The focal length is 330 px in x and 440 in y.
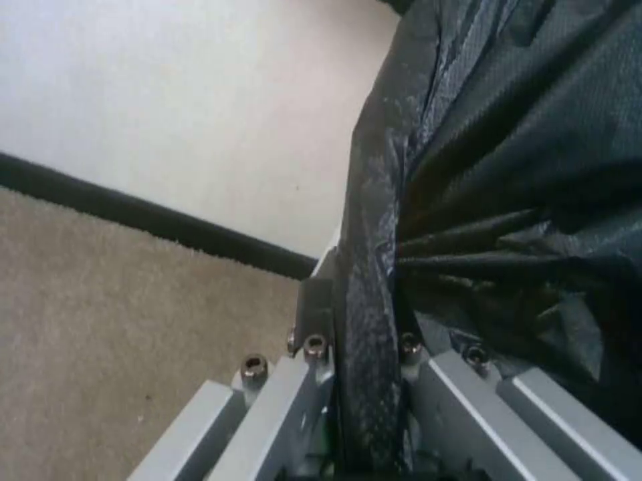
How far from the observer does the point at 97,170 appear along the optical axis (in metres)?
0.474

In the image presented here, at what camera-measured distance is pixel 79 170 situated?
1.554 ft

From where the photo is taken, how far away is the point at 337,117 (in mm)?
407

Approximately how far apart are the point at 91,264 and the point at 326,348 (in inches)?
20.41

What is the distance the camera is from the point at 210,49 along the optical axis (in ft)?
1.160

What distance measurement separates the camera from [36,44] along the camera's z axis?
1.169 ft

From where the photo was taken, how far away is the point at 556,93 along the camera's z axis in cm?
13.1

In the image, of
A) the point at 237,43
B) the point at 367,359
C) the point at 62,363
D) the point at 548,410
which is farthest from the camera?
the point at 62,363

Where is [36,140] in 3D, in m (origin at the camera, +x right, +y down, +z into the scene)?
(-0.390, -0.107, 0.443)

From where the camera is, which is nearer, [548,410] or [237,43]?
[548,410]

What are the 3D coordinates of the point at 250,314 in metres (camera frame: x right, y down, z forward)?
(-0.119, 0.091, 0.556)

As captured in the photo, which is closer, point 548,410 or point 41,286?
point 548,410

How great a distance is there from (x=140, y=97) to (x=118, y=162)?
10.7 centimetres

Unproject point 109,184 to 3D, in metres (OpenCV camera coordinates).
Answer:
(-0.320, -0.068, 0.491)

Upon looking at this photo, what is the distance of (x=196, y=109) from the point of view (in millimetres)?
404

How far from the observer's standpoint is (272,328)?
0.563 m

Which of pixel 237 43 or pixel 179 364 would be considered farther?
pixel 179 364

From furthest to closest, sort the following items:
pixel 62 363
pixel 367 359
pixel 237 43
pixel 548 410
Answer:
pixel 62 363
pixel 237 43
pixel 367 359
pixel 548 410

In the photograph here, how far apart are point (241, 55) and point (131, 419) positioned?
371mm

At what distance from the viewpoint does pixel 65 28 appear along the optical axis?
13.57 inches

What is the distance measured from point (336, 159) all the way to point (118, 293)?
0.357 m

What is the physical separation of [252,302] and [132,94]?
29.7 cm

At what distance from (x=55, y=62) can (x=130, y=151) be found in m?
0.107
